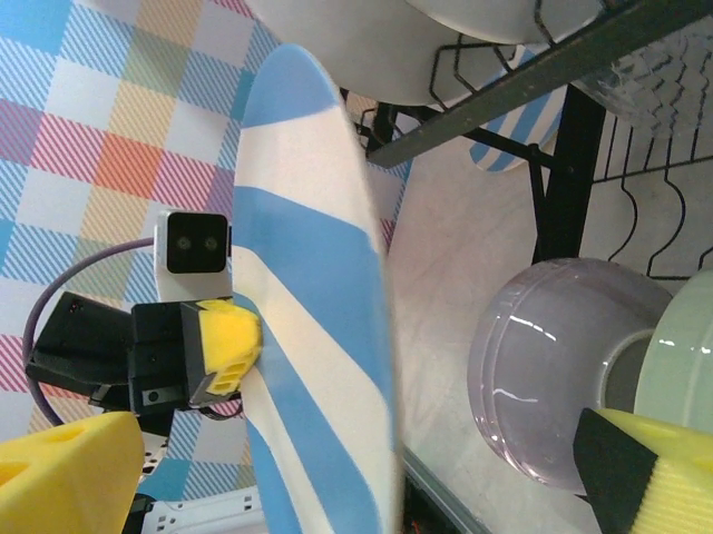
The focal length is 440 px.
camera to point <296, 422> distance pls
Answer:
16.4 cm
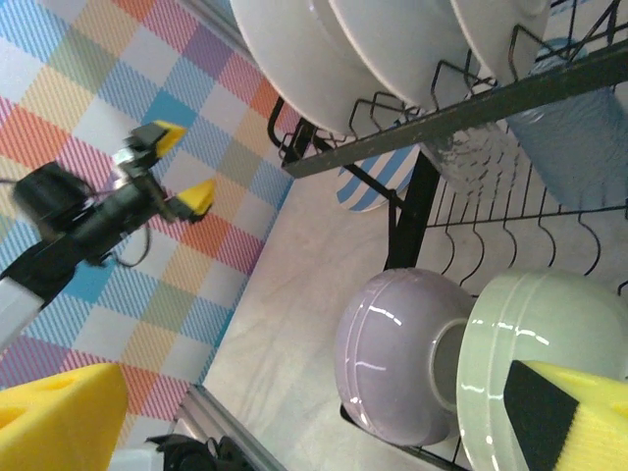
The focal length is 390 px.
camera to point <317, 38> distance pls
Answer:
25.3 cm
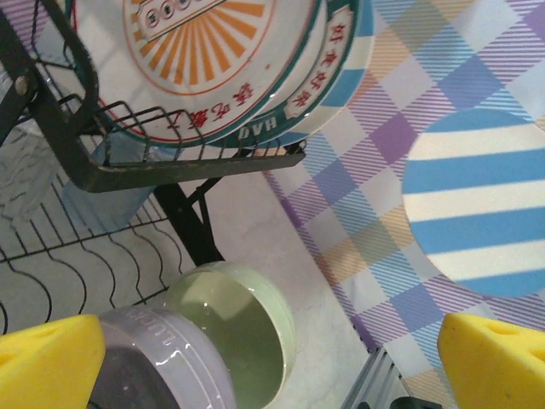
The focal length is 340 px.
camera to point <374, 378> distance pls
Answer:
69.2 cm
